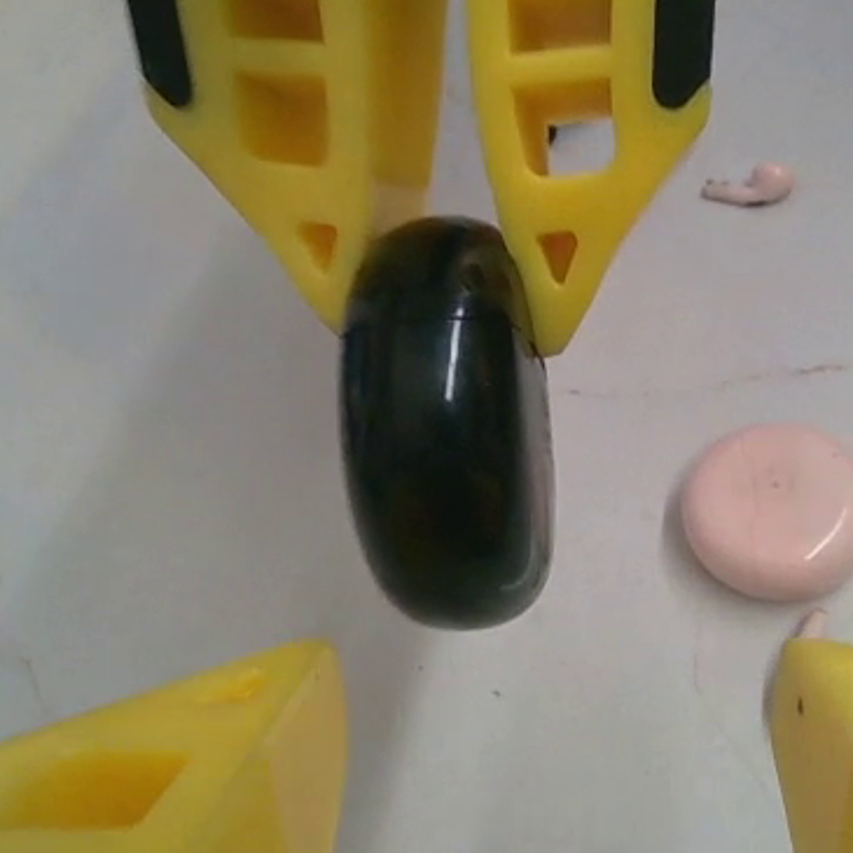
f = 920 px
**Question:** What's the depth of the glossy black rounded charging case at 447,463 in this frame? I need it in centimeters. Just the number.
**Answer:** 9.5

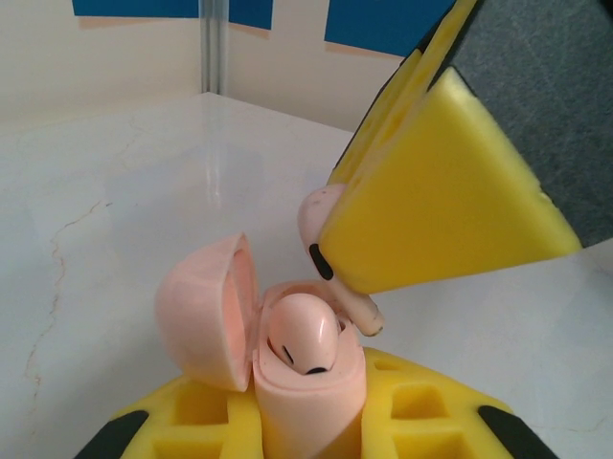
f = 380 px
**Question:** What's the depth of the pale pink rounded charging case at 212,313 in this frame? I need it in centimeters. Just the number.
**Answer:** 6.1

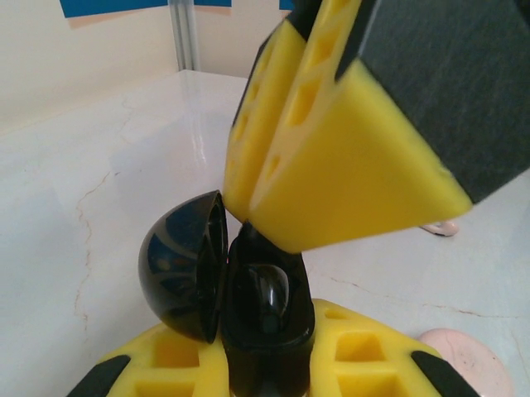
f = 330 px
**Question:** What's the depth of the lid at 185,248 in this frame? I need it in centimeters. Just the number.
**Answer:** 6.6

